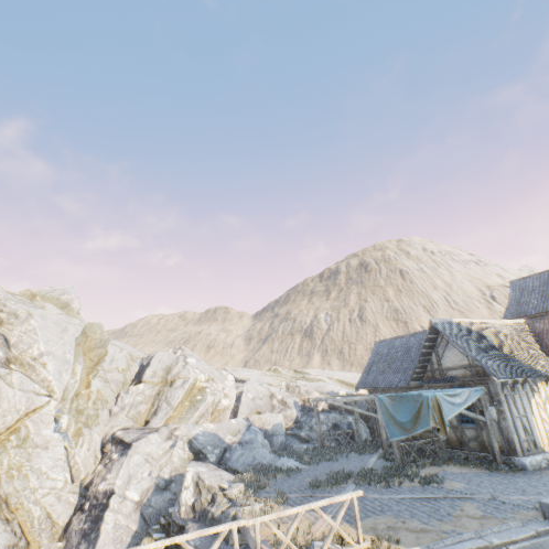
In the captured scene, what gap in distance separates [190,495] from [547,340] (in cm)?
1971

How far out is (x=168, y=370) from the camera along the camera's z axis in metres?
25.7

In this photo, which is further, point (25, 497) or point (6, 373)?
point (6, 373)

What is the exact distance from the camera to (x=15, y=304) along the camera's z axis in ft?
72.6

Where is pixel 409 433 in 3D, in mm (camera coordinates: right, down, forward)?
(5708, 6747, 15869)

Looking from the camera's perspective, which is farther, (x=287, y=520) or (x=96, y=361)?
(x=96, y=361)

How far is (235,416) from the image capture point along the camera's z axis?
81.4 ft

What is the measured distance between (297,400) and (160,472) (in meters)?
13.7

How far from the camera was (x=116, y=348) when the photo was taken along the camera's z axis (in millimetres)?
26881

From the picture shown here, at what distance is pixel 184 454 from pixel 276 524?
33.0 ft

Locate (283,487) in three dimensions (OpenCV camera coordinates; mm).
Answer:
(329, 8734, 15218)

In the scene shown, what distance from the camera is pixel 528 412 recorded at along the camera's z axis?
16.6 meters

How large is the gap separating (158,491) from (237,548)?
500 inches

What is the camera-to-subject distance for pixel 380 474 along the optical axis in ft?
51.1

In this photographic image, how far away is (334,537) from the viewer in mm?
9018

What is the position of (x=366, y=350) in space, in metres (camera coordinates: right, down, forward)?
(19.48, 15.97, 78.00)

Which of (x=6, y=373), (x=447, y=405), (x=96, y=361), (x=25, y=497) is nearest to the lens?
(x=447, y=405)

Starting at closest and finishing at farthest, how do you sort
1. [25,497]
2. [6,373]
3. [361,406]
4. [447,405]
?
1. [447,405]
2. [25,497]
3. [6,373]
4. [361,406]

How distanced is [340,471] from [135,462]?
10.4 meters

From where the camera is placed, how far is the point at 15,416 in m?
17.5

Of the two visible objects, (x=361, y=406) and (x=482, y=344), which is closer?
(x=482, y=344)

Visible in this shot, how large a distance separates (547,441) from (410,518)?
381 inches

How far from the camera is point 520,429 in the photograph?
16010mm
